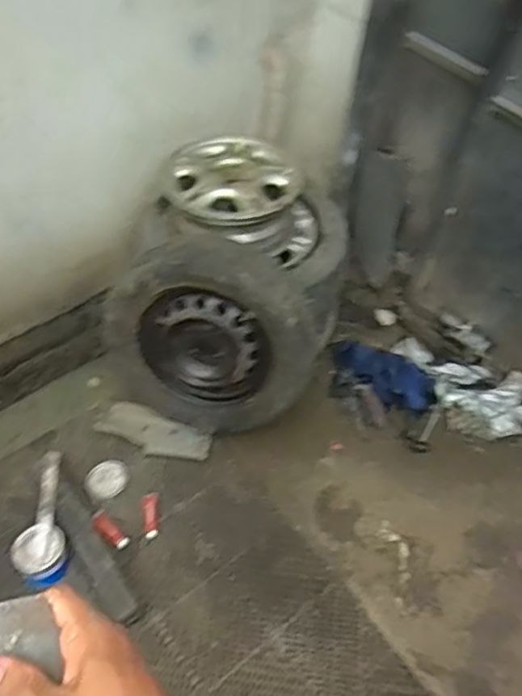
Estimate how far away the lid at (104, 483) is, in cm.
164.8
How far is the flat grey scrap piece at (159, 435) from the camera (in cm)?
171.3
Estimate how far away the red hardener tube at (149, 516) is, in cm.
158.9
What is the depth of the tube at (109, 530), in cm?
156.4
